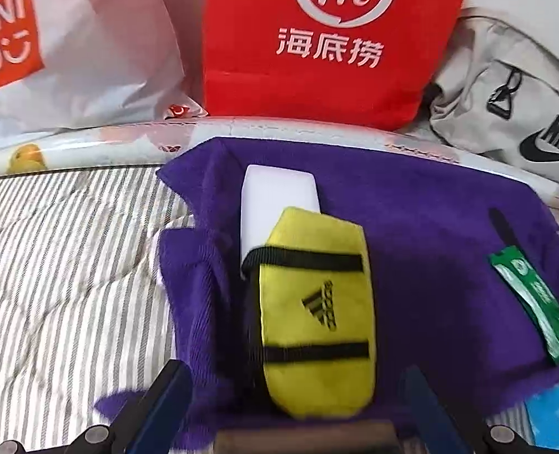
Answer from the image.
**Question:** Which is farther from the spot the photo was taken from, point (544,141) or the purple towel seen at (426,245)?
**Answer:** Point (544,141)

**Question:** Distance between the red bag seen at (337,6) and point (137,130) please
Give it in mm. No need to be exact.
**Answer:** Approx. 197 mm

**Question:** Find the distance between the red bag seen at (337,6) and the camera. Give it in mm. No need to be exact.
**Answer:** Approx. 247 mm

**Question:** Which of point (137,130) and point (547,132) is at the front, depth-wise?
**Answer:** Point (137,130)

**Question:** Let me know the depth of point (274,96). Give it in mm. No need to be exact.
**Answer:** Approx. 322 mm

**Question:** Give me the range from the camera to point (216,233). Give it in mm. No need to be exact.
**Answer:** Approx. 195 mm

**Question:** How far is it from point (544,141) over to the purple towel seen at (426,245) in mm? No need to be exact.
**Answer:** Approx. 236 mm

